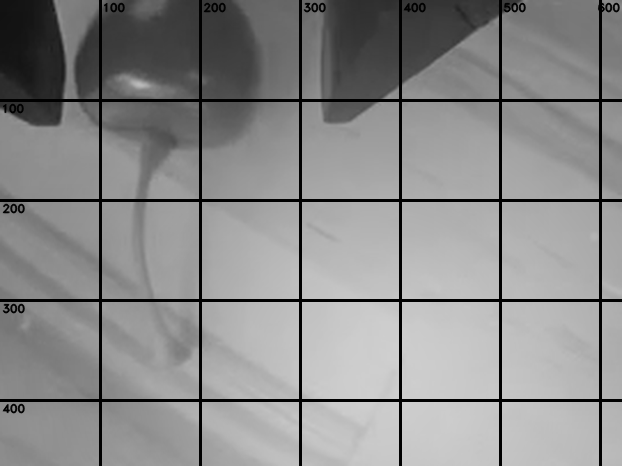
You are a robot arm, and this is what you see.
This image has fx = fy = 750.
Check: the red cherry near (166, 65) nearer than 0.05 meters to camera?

No

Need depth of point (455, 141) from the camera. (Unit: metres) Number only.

0.121

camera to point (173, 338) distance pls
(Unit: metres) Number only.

0.109

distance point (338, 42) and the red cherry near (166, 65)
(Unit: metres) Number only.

0.026

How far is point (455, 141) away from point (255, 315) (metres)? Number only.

0.042

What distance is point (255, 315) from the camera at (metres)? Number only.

0.112

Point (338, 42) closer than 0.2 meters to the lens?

Yes

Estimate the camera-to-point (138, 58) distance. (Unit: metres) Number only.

0.103

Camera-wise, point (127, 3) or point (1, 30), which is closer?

point (1, 30)

